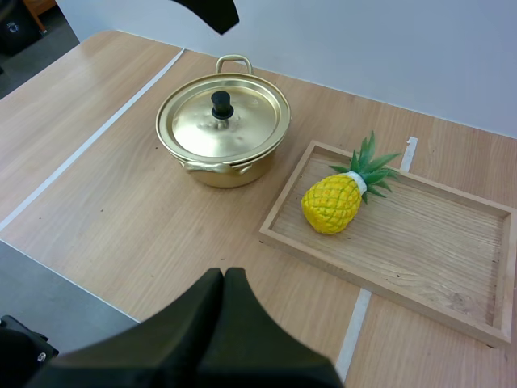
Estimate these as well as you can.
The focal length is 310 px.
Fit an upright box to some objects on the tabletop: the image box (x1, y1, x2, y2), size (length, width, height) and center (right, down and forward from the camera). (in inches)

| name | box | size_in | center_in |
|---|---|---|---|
| gold pot with lid | [156, 55, 291, 188] | [6.6, 6.6, 4.0] | [-1.7, -3.4, 16.4] |

